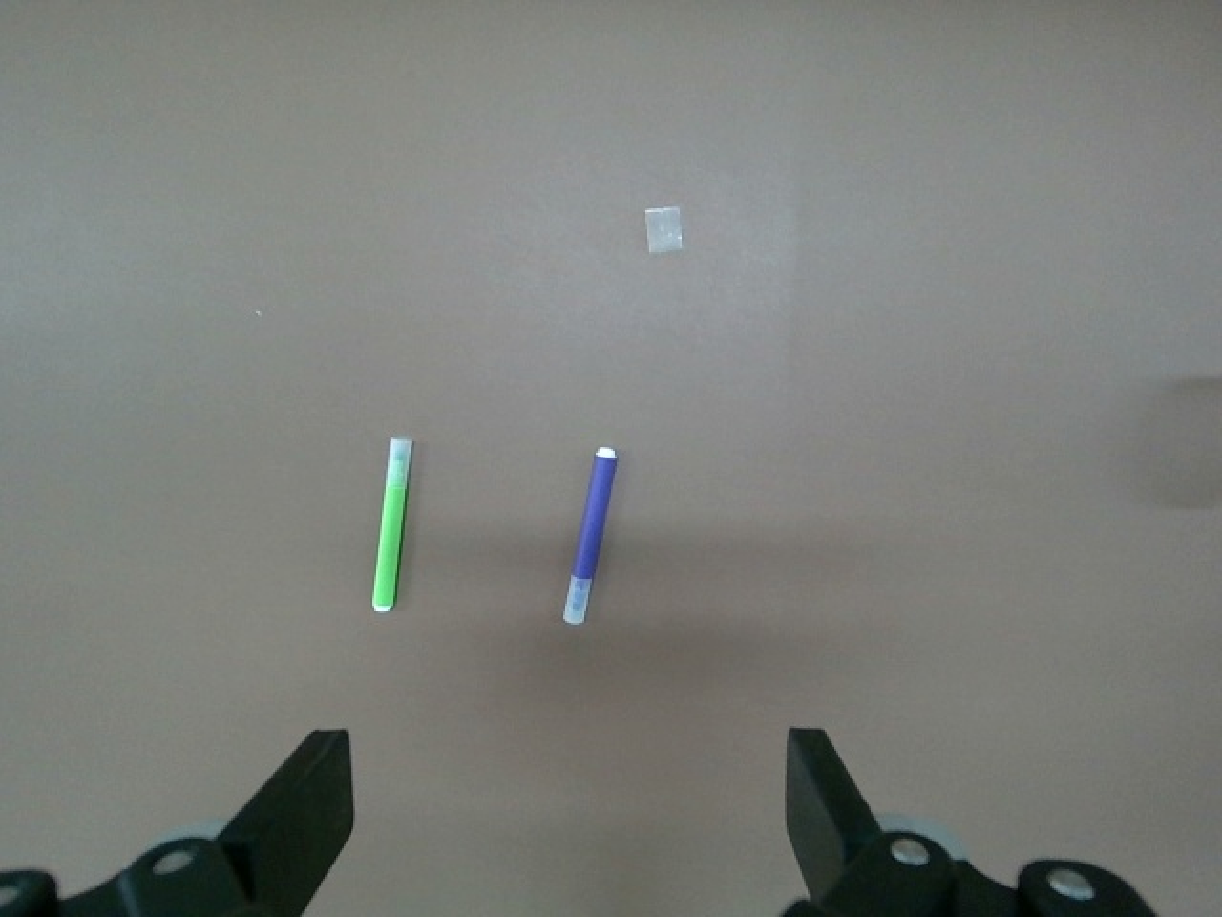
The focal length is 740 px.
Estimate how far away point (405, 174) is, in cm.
52.7
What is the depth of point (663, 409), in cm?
53.5
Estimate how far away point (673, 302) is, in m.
0.526
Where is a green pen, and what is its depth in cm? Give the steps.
Pixel: (390, 526)
Opposite edges: (382, 612), (402, 438)
Size in pixels = √((402 - 382)² + (612 - 438)²) = 175 px
Real size ≈ 13.4 cm
Depth = focal length · real size / size in pixels = 740 · 13.4 / 175 = 56.7 cm
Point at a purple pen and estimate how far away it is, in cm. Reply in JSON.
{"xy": [594, 535], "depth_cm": 54.3}
